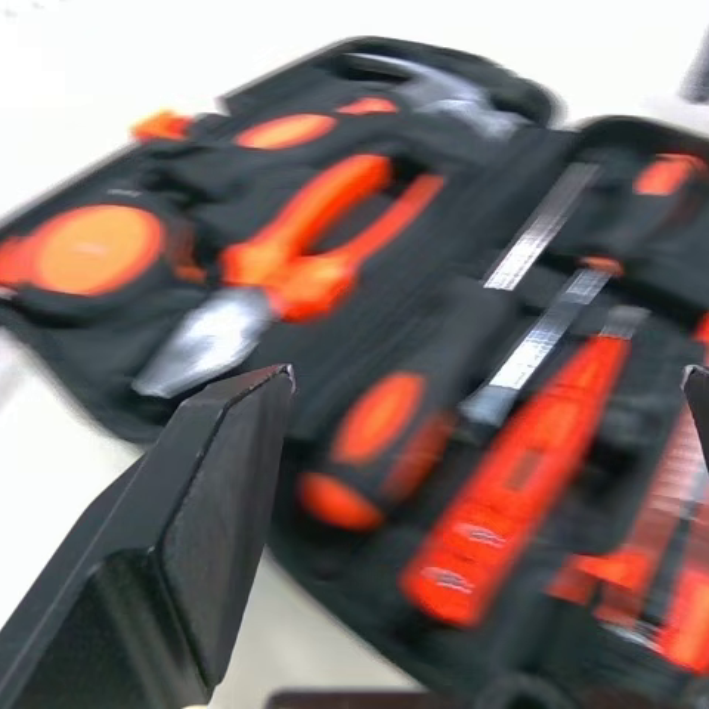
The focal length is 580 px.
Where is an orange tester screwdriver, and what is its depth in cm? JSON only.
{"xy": [461, 564], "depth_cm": 14.6}
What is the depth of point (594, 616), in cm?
14.5
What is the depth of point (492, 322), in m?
0.195
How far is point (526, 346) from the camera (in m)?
0.194
